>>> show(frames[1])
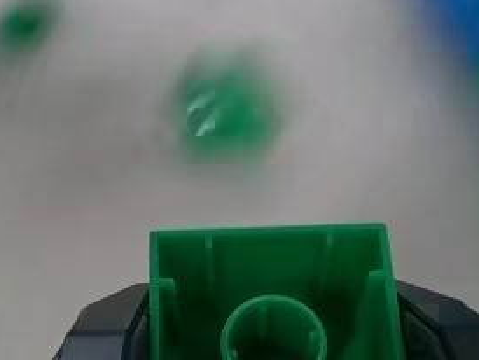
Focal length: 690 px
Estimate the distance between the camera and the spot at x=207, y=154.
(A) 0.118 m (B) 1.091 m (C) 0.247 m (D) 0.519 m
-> C
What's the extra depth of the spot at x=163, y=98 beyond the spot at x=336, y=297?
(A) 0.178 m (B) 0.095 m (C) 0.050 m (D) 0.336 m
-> A
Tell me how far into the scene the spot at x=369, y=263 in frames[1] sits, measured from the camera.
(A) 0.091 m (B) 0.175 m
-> A
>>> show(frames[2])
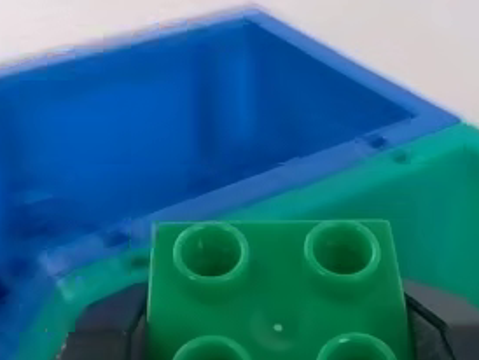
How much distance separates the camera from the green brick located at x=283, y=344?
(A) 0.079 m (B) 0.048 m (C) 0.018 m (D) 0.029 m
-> A
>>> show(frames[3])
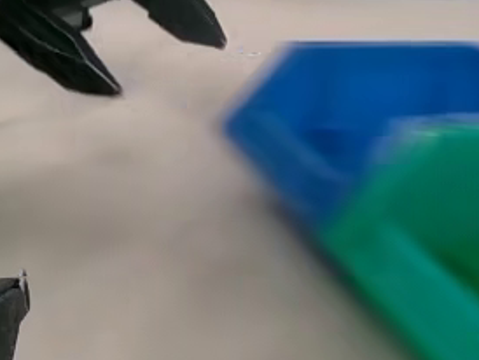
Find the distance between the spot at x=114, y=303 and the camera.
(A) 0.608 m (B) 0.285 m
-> B
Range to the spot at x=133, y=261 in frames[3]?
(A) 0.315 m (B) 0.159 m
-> A
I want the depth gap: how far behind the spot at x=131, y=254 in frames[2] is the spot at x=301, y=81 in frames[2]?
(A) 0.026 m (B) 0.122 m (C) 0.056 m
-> B
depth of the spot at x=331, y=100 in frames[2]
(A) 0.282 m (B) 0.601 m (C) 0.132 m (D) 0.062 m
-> A
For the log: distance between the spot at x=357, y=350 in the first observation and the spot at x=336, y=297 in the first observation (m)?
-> 0.009 m
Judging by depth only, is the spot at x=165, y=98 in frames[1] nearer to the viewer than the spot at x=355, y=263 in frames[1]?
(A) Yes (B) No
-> B
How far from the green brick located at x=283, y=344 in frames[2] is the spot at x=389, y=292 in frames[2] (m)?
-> 0.015 m
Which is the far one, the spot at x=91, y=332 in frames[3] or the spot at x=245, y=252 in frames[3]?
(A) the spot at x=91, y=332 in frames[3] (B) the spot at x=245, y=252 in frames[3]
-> B
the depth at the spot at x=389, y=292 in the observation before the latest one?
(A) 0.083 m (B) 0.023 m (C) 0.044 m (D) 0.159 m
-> A
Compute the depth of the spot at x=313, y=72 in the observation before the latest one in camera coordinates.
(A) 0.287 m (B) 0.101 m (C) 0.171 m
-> A
